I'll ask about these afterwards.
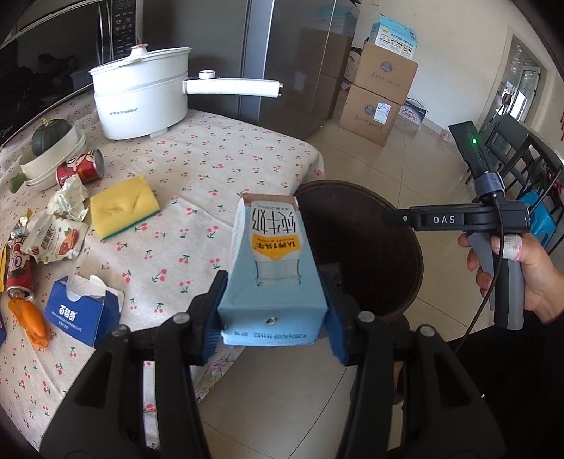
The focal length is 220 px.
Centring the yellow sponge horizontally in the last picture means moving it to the right.
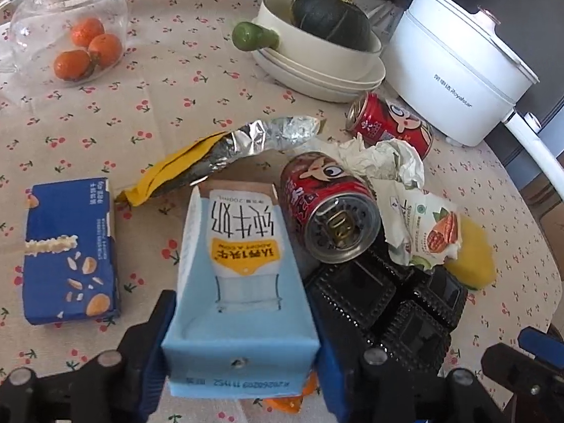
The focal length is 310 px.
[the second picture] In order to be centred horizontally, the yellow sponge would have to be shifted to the left.
